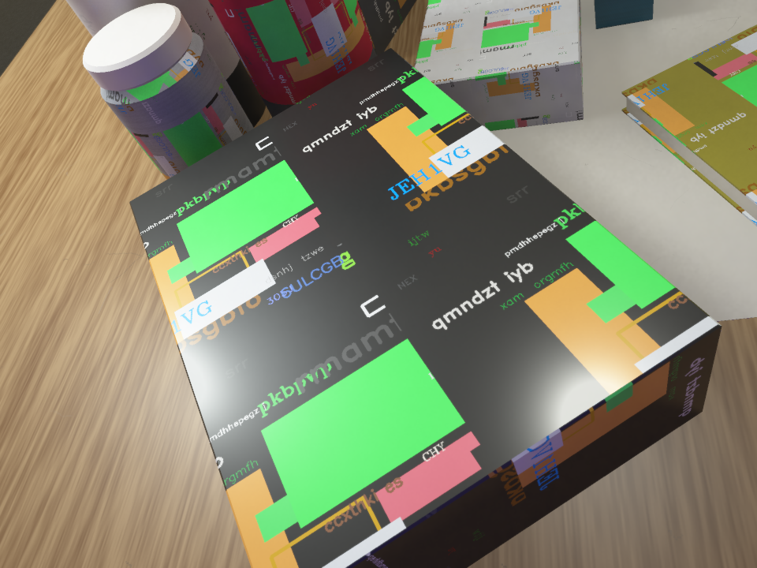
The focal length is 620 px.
(1) How far does the camera sit from point (687, 362)?
Solution: 19.3cm
(2) Am I right that the jar at pixel (165, 87) is closer to the camera than the box at pixel (408, 330), or not? Write 1 for yes and 0 for no.
Solution: 0
(3) Point (736, 95) — depth?
Solution: 30.2cm
